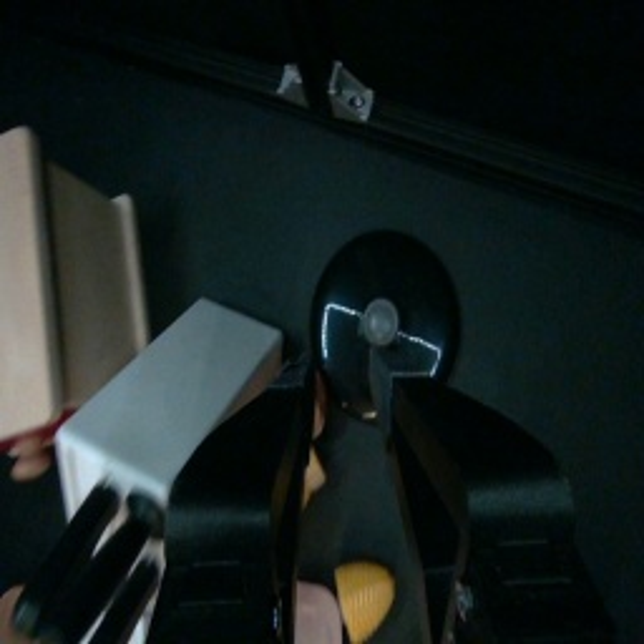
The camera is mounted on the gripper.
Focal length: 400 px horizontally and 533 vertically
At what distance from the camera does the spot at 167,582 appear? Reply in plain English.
From where the picture was taken, the spot at 167,582 is about 6.9 centimeters away.
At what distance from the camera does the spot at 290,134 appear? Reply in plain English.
From where the picture was taken, the spot at 290,134 is about 33.1 centimeters away.
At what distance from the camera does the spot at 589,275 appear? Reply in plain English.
From where the picture was taken, the spot at 589,275 is about 27.4 centimeters away.
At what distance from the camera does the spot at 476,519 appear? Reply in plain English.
From where the picture was taken, the spot at 476,519 is about 7.0 centimeters away.
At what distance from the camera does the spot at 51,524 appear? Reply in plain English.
From where the picture was taken, the spot at 51,524 is about 33.8 centimeters away.
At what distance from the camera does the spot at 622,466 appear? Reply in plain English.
From where the picture was taken, the spot at 622,466 is about 26.0 centimeters away.
